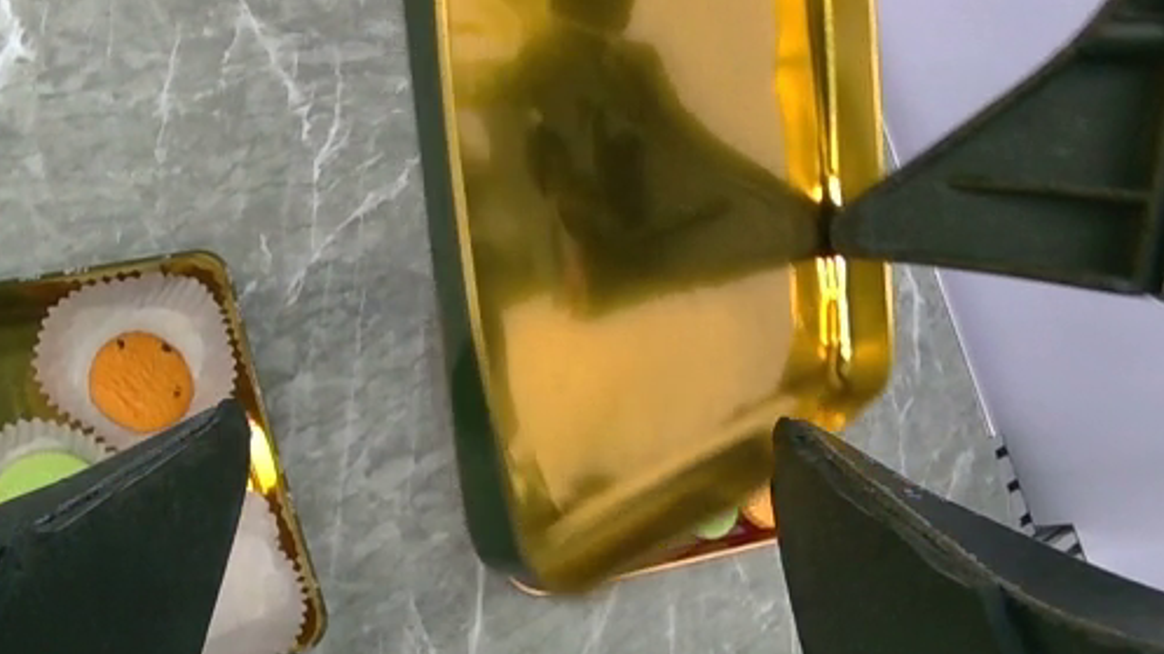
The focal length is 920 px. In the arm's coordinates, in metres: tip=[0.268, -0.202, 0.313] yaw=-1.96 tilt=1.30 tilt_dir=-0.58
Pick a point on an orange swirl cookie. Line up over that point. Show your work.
Orange swirl cookie: pixel (137, 376)
Spot straight below the gripper: (140, 572)
Error right in the image ≈ -0.016 m
Error up in the image ≈ 0.079 m
Image right, in the arm's axes = (cos(yaw), sin(yaw)) = (cos(-1.96), sin(-1.96)) = (-0.379, -0.925)
Image up, in the arm's axes = (-sin(yaw), cos(yaw)) = (0.925, -0.379)
Move = error right · image right + error up · image up = -0.016 · (-0.379, -0.925) + 0.079 · (0.925, -0.379) = (0.079, -0.015) m
Goal = tip + move = (0.268, -0.202) + (0.079, -0.015) = (0.347, -0.217) m
Length of the move = √(0.079² + (-0.015)²) = 0.080 m
Lined up already (within 0.02 m)? 0.080 ≥ 0.02, so no
